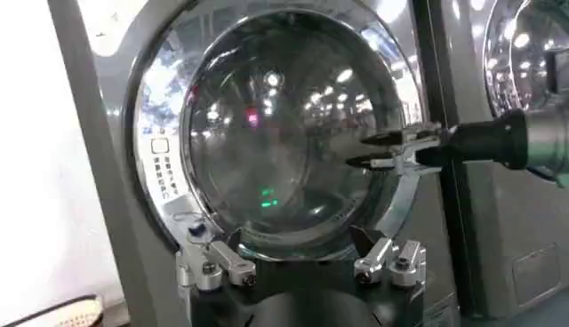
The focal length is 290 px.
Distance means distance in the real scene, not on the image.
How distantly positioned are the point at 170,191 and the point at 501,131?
44.2 centimetres

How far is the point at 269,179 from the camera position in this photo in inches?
21.63

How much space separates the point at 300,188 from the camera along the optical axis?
0.577 meters

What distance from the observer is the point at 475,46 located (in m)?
0.689

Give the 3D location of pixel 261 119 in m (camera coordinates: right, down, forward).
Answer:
(-0.043, -0.088, 0.540)

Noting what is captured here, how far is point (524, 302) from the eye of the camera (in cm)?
73.1

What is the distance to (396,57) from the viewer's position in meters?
0.587

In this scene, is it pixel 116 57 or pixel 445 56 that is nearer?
pixel 116 57

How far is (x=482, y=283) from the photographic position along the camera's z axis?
0.717 m

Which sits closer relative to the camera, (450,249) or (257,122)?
(257,122)

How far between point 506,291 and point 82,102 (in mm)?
978

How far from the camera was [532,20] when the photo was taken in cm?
75.0

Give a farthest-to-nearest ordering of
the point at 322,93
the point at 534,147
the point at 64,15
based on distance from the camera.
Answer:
the point at 322,93 > the point at 64,15 > the point at 534,147

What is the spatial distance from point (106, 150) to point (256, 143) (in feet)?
0.783

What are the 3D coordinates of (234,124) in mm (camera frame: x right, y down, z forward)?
(-90, -75, 518)

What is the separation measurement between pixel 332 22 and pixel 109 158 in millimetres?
441

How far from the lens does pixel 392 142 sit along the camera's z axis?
46.3 centimetres
